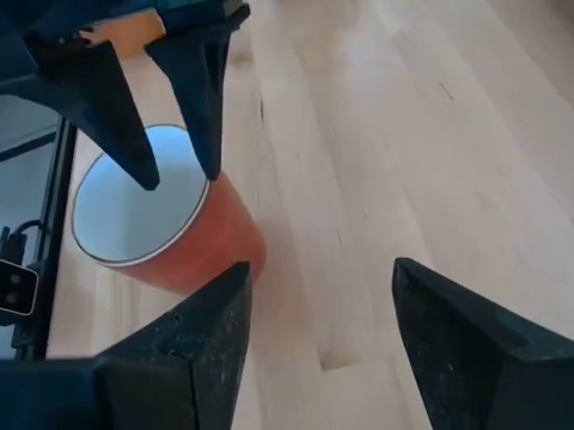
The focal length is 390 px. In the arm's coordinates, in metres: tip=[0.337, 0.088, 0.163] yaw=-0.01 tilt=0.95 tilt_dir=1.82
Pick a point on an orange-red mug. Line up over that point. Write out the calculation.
Orange-red mug: at (170, 233)
Going straight down, the gripper lands at: (394, 376)
Error right in the image ≈ -0.096 m
Error up in the image ≈ 0.057 m
Image right, in the arm's axes = (cos(yaw), sin(yaw)) = (cos(-0.01), sin(-0.01)) = (1.000, -0.010)
Image up, in the arm's axes = (-sin(yaw), cos(yaw)) = (0.010, 1.000)
Move = error right × image right + error up × image up = -0.096 × (1.000, -0.010) + 0.057 × (0.010, 1.000) = (-0.095, 0.058) m
Goal = tip + move = (0.337, 0.088) + (-0.095, 0.058) = (0.242, 0.146) m
Length of the move = √((-0.095)² + 0.058²) = 0.111 m
Lined up before the move (within 0.02 m)? 0.111 ≥ 0.02, so no
